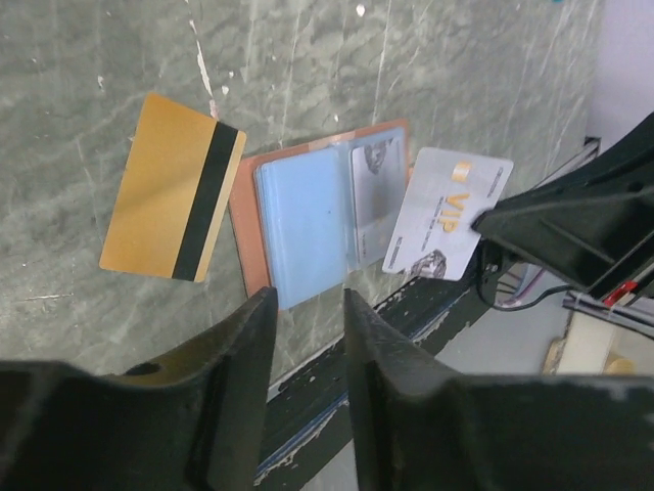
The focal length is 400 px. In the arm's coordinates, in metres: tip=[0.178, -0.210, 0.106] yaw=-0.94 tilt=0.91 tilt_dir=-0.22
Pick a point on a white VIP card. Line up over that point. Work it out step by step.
White VIP card: at (447, 214)
Where the gripper would land: (204, 241)
Offset right in the image: about 0.114 m
Offset up in the image: about 0.008 m
Image right, in the arm's axes = (cos(yaw), sin(yaw)) = (cos(-0.94), sin(-0.94)) = (0.590, -0.808)
Image up, in the arm's axes = (-sin(yaw), cos(yaw)) = (0.808, 0.590)
Move = offset right * image right + offset up * image up = 0.114 * (0.590, -0.808) + 0.008 * (0.808, 0.590) = (0.074, -0.087) m
New position = tip + move = (0.178, -0.210) + (0.074, -0.087) = (0.252, -0.297) m
Distance to move = sqrt(0.074^2 + (-0.087)^2) = 0.114 m
Lined up already (within 0.02 m)? 0.114 >= 0.02, so no
